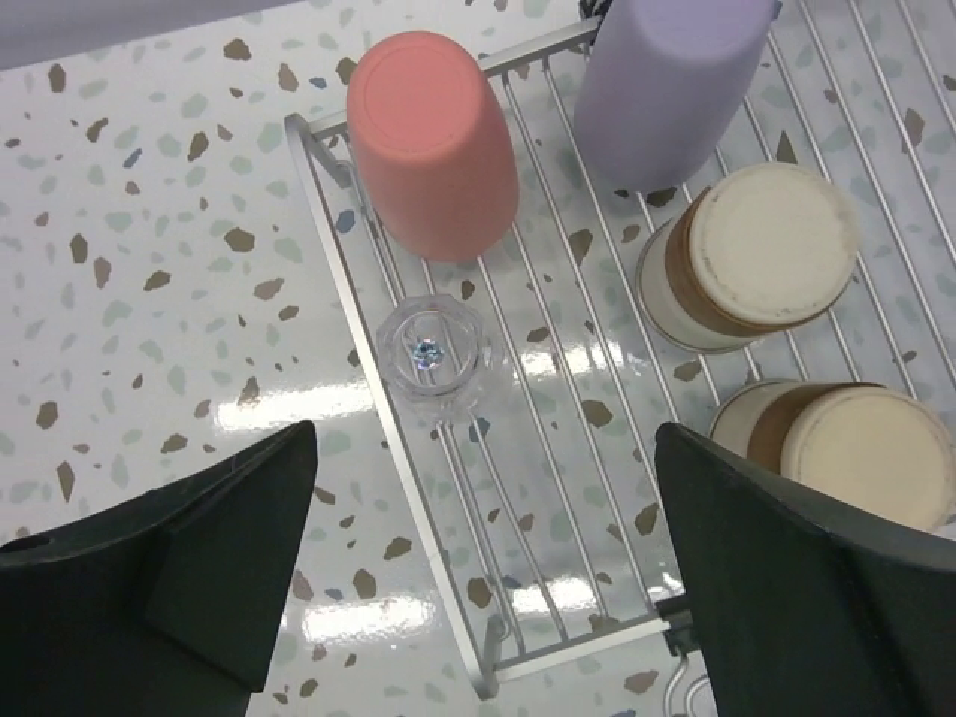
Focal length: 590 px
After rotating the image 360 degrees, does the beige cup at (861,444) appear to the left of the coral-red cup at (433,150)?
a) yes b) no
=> b) no
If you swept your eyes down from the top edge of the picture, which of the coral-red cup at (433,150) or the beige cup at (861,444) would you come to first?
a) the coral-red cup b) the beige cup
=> a) the coral-red cup
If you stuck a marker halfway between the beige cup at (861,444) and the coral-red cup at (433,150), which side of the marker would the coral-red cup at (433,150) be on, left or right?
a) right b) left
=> b) left
